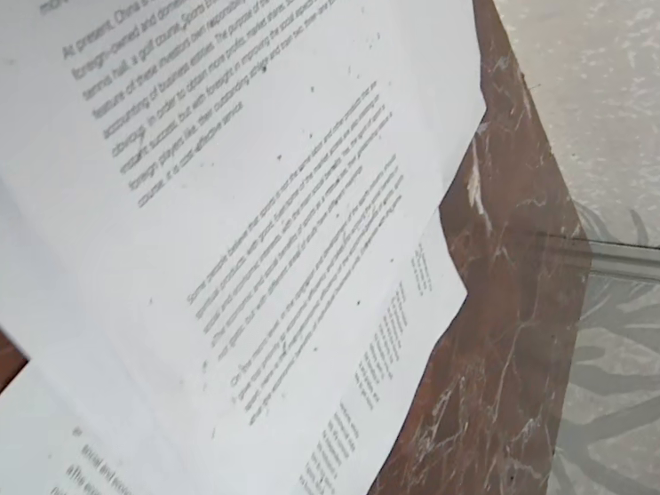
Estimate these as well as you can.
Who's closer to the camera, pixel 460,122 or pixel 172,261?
Pixel 172,261.
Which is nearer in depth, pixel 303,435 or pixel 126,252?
Pixel 126,252.
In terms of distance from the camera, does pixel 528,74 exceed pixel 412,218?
Yes.
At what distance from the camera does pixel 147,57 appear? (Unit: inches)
6.5 inches.
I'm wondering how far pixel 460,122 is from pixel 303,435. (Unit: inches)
7.9 inches.
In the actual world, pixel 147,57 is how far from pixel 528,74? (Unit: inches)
16.6 inches.
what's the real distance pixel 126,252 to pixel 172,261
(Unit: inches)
0.7 inches.
